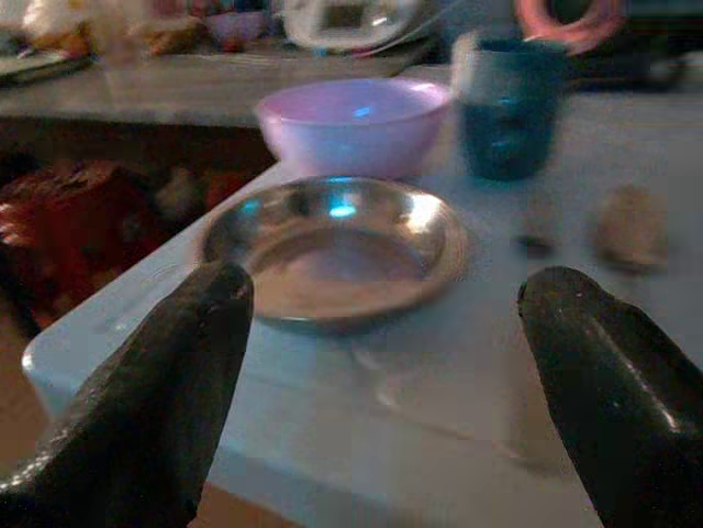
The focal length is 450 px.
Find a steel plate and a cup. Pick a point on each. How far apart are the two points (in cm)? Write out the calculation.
Steel plate: pixel (335, 249), depth ≈ 25.8 cm
Cup: pixel (506, 105), depth ≈ 29.6 cm
Gap across the image ≈ 14.9 cm
Depth gap = 29.6 − 25.8 = 3.8 cm
Total distance = √(gap across the image² + depth gap²) = √(14.9² + 3.8²) = 15.4 cm
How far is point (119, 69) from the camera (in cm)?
88.6
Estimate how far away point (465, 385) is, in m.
0.175
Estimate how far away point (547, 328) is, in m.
0.088
